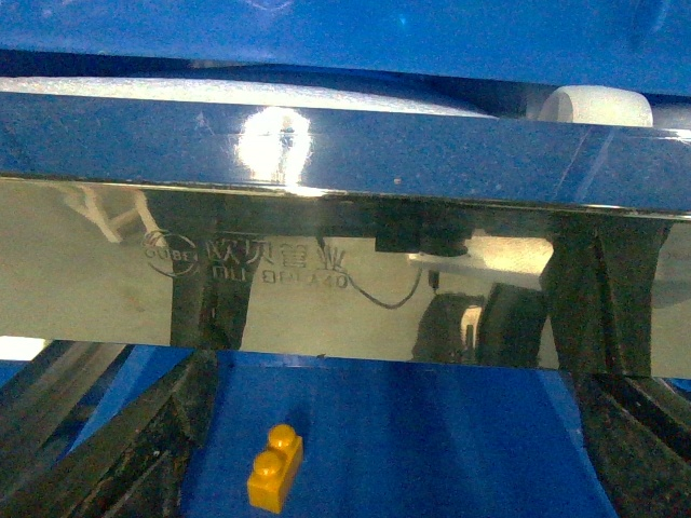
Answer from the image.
Input: Give the depth of the orange-yellow block relative to the camera. Use centimeters.
Output: 42.6
Input: Tell me whether the orange-yellow block sits left of the fingers. (Y/N)
Output: Y
Input: Up or down, in the image from the gripper's camera, to point the fingers at the orange-yellow block?
Output: down
